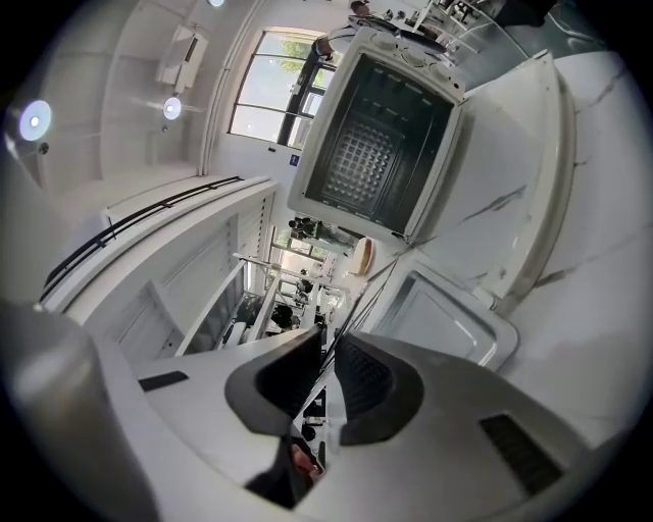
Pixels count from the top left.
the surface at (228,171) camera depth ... 366.3 cm.
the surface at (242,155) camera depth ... 347.7 cm.
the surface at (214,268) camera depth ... 273.2 cm.
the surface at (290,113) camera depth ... 303.5 cm.
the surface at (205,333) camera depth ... 101.7 cm.
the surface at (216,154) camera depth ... 338.6 cm.
